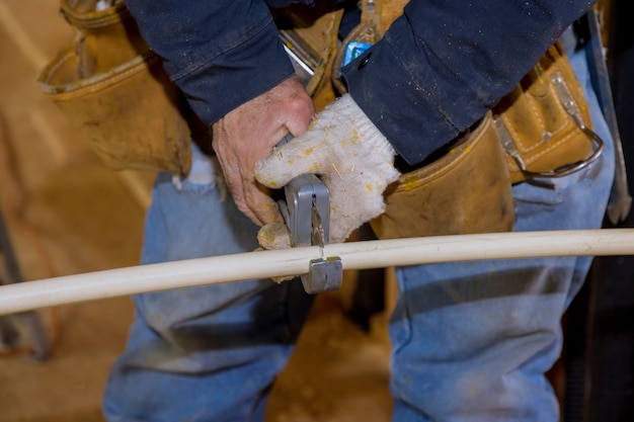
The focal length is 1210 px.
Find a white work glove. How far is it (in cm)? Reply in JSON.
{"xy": [336, 167], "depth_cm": 115.5}
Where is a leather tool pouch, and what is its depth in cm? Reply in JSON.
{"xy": [496, 160], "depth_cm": 123.8}
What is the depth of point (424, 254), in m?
1.120
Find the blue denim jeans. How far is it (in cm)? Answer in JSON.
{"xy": [432, 318], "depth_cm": 137.4}
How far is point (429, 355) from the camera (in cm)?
139.0
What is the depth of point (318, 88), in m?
1.255
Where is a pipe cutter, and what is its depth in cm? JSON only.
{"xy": [310, 227], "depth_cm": 112.9}
